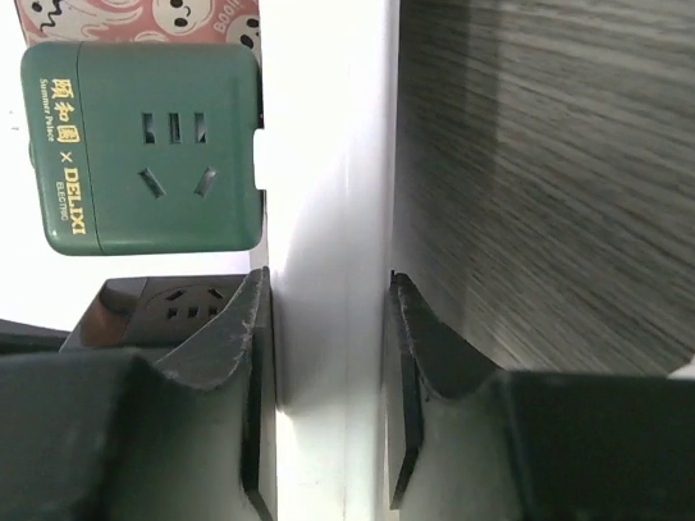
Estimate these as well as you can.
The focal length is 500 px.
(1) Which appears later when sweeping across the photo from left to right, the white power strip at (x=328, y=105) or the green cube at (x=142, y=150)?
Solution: the white power strip
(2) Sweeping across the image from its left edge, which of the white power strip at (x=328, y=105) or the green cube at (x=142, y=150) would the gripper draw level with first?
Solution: the green cube
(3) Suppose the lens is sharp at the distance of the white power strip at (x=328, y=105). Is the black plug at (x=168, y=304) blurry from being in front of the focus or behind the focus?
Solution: behind the focus
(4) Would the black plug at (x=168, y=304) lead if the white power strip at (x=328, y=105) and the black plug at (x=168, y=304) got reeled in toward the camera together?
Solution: no
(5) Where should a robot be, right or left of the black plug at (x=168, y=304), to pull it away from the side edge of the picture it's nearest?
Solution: right
